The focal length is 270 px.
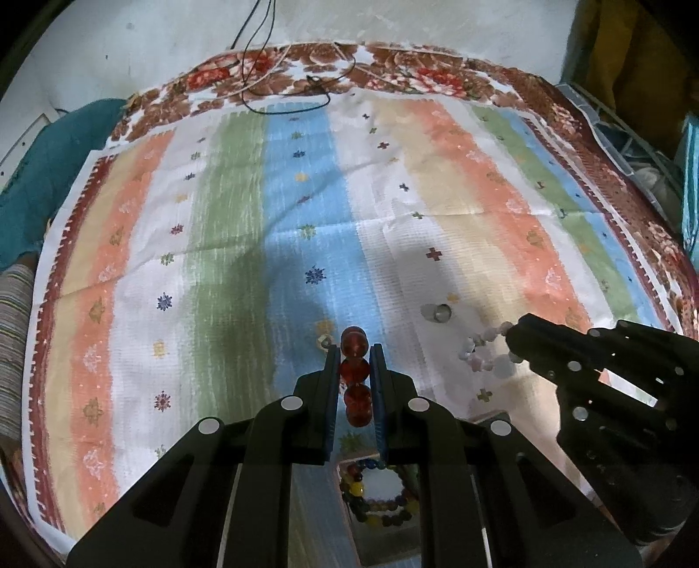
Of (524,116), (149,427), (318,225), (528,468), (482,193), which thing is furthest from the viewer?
(524,116)

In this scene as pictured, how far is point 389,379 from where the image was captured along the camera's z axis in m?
0.093

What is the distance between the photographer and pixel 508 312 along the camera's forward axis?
284 mm

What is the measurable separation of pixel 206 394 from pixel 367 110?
563 mm

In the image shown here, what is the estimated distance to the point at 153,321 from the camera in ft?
0.810

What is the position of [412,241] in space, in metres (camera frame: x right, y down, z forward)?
(0.071, -0.057, 0.320)

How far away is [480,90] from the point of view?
0.595m

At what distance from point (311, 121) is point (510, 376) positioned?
0.528m

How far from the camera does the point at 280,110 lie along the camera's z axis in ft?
1.530

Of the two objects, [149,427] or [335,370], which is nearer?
[335,370]

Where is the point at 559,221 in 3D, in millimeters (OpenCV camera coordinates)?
(381, -124, 380)

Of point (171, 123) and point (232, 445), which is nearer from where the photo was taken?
point (232, 445)

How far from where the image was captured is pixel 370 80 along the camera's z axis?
1.810ft

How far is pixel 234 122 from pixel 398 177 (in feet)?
1.220

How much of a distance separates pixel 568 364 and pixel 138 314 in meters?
0.393

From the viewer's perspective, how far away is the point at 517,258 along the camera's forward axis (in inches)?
12.77

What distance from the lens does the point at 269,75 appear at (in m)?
0.540
